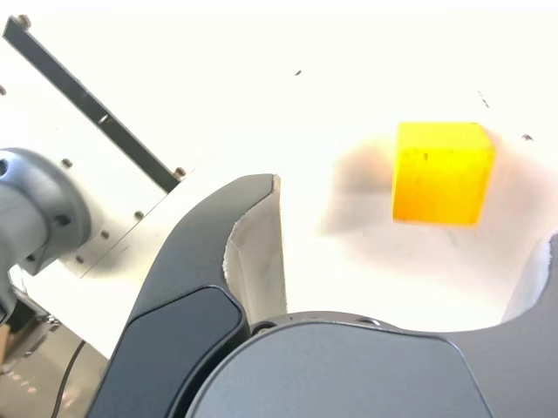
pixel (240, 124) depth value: 215 mm.
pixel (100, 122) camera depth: 243 mm.
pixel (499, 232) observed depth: 204 mm.
